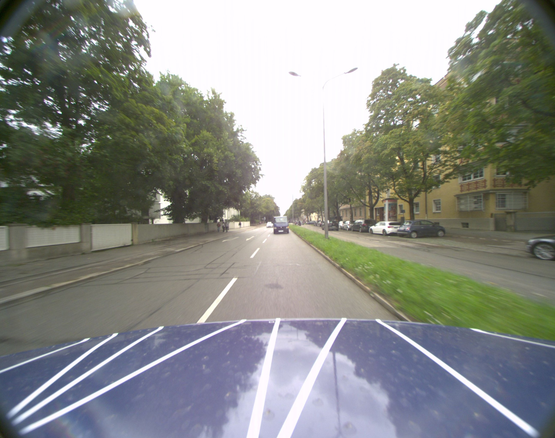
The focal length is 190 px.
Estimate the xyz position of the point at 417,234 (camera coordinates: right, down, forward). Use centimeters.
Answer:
(1124, 109, 1578)

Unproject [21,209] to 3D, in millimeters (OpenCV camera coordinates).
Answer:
(-10709, -475, 8104)

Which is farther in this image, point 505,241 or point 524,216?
point 524,216

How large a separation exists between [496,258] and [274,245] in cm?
1073

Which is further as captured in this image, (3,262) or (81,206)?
(81,206)

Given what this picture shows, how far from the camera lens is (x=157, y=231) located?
16.2 m

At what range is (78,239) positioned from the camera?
994 centimetres

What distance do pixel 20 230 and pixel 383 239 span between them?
21.3 m

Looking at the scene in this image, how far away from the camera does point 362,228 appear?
23767 millimetres

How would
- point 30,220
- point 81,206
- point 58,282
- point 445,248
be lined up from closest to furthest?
point 58,282 → point 30,220 → point 81,206 → point 445,248

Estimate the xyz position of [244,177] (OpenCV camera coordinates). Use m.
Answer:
(-3.72, -4.80, 21.49)

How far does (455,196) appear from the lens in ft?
71.7

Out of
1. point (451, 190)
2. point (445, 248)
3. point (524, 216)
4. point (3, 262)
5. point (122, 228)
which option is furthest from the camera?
point (451, 190)

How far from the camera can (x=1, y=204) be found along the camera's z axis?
729cm

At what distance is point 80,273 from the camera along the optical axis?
283 inches

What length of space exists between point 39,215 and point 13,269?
2378 millimetres

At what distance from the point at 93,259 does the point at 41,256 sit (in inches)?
65.0

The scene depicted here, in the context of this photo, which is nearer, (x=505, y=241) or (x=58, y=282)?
(x=58, y=282)

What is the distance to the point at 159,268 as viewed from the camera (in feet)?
26.2

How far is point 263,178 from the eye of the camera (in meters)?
22.6

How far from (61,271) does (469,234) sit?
1050 inches

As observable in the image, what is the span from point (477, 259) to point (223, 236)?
20942 millimetres

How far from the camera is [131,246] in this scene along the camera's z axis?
13397 mm
